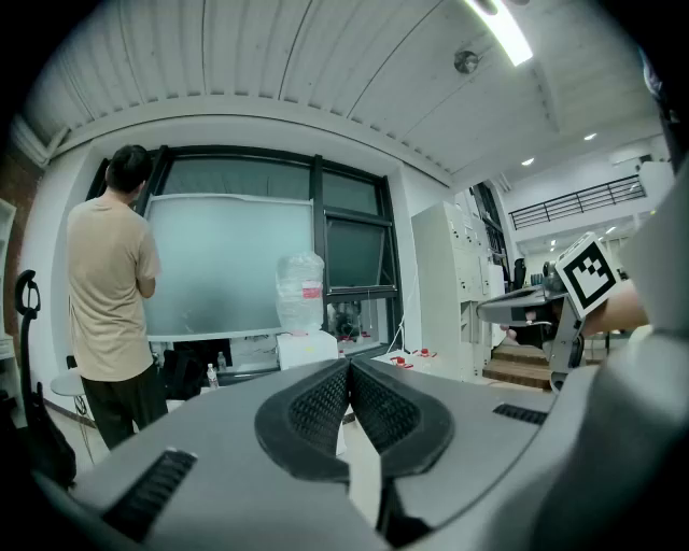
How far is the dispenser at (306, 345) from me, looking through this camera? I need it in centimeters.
About 76.7 centimeters.
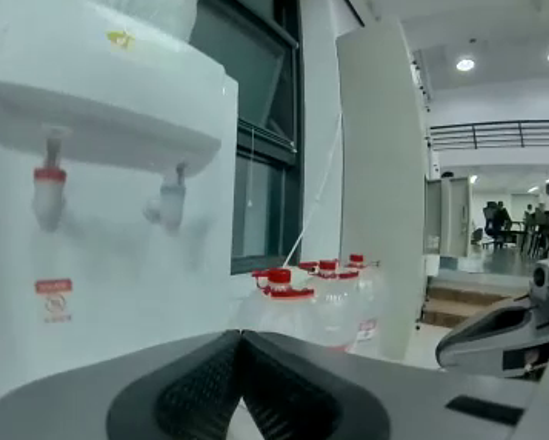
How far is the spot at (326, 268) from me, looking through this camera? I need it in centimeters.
About 83.3 centimeters.
